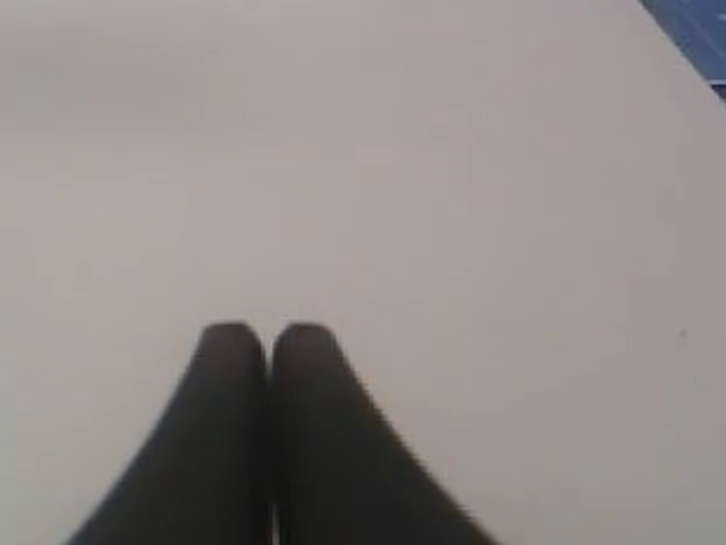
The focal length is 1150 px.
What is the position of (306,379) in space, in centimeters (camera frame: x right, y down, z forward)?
(-0.5, 0.9, 10.5)

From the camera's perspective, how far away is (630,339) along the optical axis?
384mm

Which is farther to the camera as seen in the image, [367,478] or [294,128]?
[294,128]

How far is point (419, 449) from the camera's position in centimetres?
33.4

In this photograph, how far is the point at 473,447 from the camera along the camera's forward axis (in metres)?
0.34

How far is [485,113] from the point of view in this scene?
18.64 inches

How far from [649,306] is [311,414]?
315 mm

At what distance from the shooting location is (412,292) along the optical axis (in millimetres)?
384

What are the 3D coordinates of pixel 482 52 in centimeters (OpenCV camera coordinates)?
(5.3, -9.7, 51.2)

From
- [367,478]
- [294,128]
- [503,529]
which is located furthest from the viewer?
[294,128]

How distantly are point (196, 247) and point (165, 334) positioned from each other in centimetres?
4.2

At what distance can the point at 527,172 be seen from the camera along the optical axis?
44.6 centimetres

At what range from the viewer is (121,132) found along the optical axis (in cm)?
42.5

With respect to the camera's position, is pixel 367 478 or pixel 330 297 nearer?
pixel 367 478

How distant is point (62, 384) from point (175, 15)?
0.22m

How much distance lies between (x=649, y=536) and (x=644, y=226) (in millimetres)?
137

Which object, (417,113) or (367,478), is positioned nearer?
(367,478)

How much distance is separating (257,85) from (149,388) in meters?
0.17

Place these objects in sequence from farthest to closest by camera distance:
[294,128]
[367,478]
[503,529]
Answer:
[294,128], [503,529], [367,478]

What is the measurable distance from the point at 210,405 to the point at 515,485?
242 mm

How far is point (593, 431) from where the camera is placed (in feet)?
1.16

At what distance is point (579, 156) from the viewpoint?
460mm

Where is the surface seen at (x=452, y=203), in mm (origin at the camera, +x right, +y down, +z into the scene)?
(32, -25, 425)
